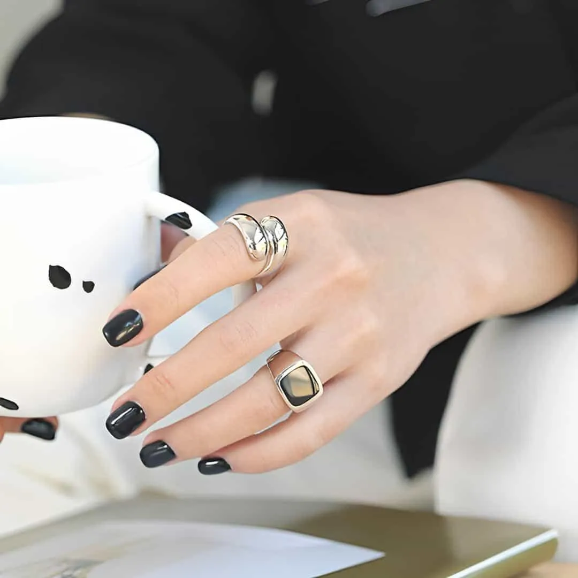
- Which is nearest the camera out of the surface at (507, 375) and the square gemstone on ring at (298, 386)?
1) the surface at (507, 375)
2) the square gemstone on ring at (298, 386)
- 2) the square gemstone on ring at (298, 386)
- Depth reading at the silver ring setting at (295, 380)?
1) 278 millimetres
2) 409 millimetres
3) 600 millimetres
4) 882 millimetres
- 2) 409 millimetres
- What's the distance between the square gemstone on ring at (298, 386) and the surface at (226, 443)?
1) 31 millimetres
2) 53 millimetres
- 1) 31 millimetres
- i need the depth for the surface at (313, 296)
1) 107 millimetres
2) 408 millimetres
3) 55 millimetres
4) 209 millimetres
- 2) 408 millimetres
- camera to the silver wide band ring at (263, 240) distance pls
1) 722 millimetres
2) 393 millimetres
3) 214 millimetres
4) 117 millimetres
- 2) 393 millimetres
